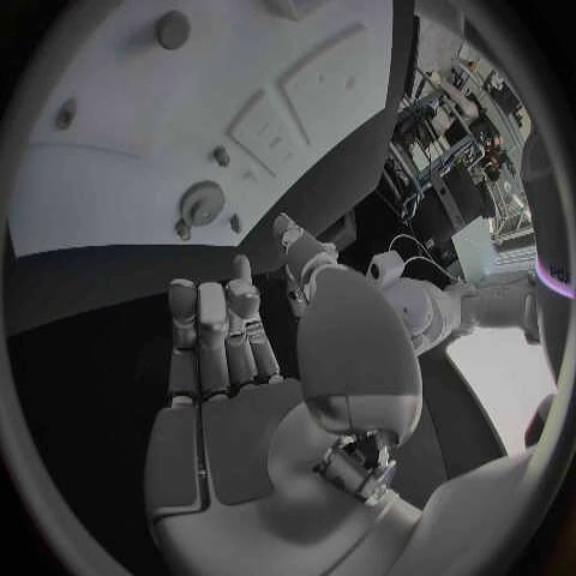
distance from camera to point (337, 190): 41.7 centimetres
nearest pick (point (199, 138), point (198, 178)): point (199, 138)
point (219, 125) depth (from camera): 11.7 centimetres
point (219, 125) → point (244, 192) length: 10.8 centimetres
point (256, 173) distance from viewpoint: 20.4 centimetres
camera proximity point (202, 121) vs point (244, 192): point (202, 121)
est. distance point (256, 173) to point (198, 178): 8.2 centimetres
